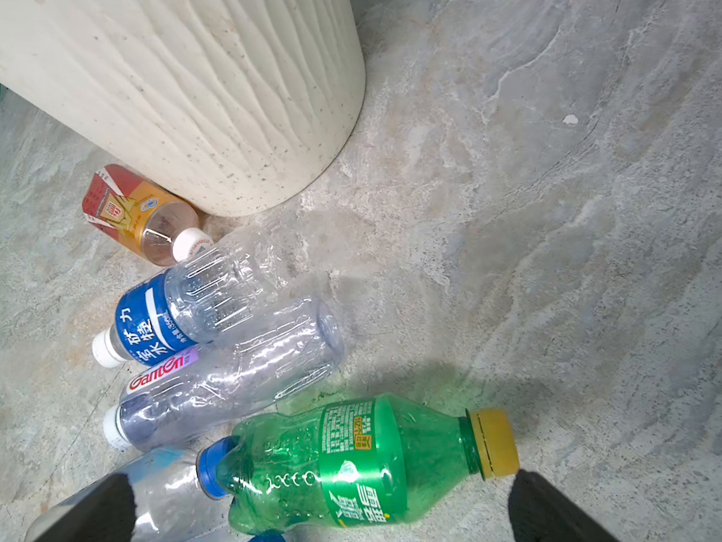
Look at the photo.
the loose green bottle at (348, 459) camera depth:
18.8 centimeters
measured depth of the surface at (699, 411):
21.1 centimeters
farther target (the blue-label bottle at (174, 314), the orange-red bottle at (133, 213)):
the orange-red bottle
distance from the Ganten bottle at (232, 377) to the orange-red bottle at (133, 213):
16.2 centimeters
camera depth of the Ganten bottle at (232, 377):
23.5 centimeters
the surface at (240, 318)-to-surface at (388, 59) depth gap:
9.3 centimeters
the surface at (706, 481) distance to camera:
20.1 centimeters
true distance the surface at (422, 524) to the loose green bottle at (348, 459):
7.5 centimeters
